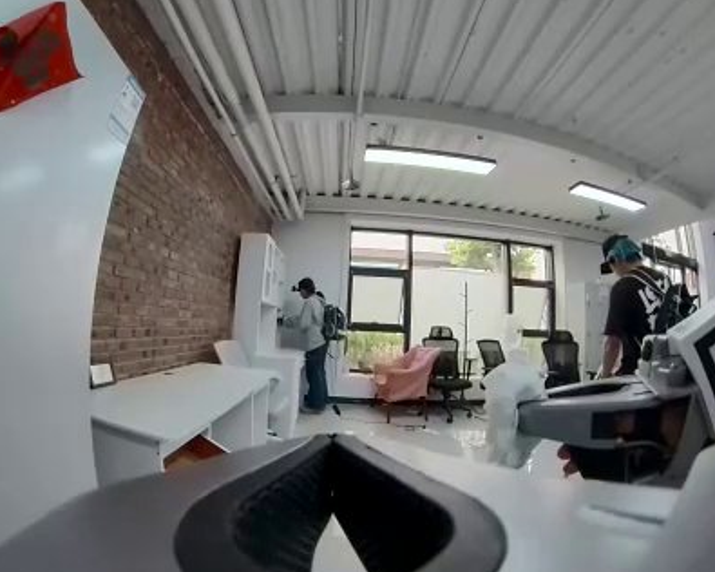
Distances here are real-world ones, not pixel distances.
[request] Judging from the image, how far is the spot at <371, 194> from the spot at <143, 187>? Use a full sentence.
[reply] The distance separating the spot at <371, 194> and the spot at <143, 187> is roughly 316.8 cm.
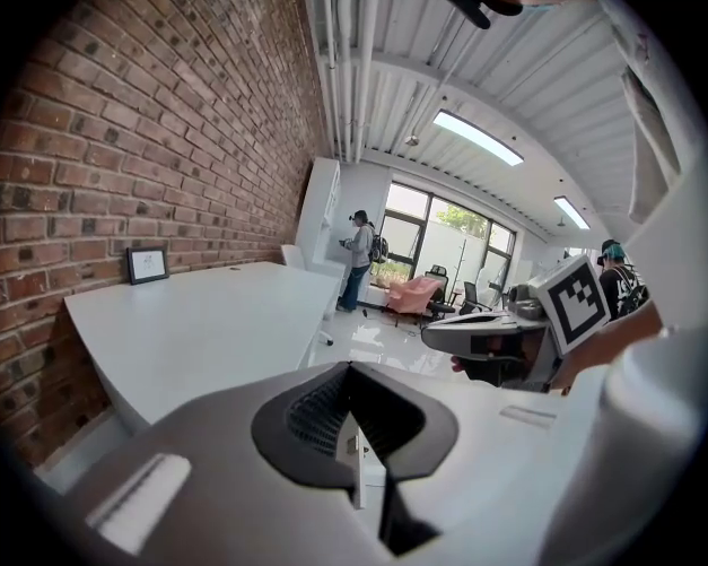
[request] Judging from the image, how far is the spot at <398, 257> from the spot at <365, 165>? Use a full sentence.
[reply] The distance separating the spot at <398, 257> and the spot at <365, 165> is roughly 192.9 cm.
